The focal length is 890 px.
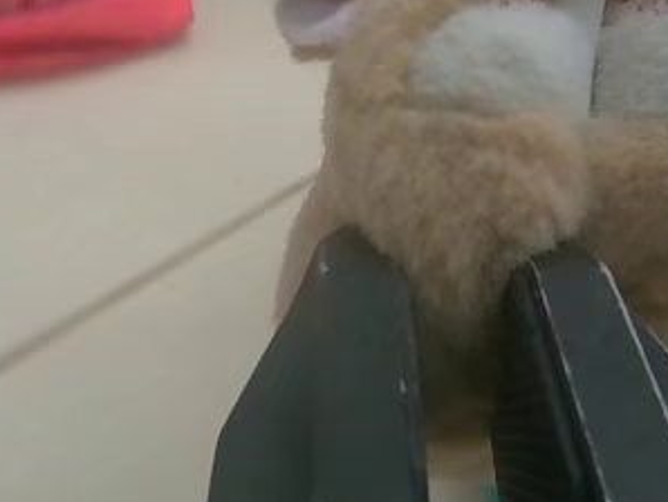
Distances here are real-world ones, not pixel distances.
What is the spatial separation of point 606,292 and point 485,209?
0.013m

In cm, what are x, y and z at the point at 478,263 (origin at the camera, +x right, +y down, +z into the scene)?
(1.3, 0.1, 7.9)

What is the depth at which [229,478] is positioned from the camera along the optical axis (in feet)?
0.221

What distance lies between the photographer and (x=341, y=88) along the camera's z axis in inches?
3.68

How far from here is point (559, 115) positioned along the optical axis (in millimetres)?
89

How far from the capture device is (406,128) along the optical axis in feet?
0.281

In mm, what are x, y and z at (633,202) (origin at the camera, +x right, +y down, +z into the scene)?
(30, -5, 88)

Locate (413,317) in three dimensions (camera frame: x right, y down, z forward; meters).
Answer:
(0.007, 0.006, 0.079)

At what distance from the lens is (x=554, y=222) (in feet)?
0.267

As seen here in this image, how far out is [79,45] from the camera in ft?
1.592

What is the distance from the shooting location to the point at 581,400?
0.065m

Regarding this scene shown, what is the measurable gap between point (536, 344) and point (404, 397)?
1.3 cm

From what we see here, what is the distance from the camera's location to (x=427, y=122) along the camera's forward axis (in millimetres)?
85

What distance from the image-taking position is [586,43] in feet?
0.311
